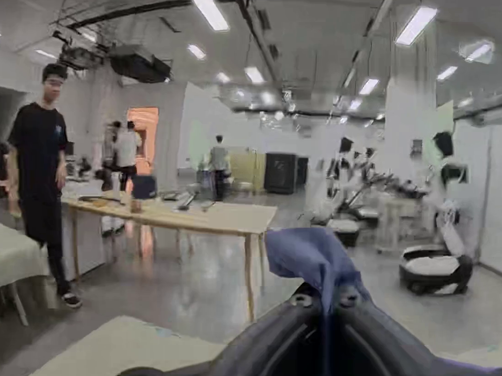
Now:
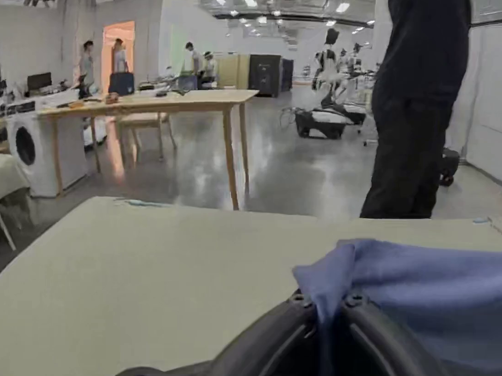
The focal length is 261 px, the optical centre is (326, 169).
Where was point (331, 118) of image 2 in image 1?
[346, 226]
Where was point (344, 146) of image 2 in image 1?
[359, 255]
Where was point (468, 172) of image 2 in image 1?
[482, 274]
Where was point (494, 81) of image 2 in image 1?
out of view
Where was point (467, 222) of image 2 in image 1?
[477, 352]
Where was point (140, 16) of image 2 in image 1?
[164, 104]
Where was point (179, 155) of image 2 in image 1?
[195, 256]
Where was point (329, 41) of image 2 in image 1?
[343, 149]
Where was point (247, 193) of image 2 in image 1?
[262, 302]
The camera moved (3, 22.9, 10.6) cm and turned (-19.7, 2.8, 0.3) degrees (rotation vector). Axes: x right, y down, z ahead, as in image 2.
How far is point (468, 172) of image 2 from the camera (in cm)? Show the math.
Same point in image 1: (482, 274)
Lens distortion: too large to triangulate
Depth by eye ≈ 289.7 cm
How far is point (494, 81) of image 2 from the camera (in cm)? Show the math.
Same point in image 1: out of view, so can't triangulate
Depth by eye ≈ 250.4 cm
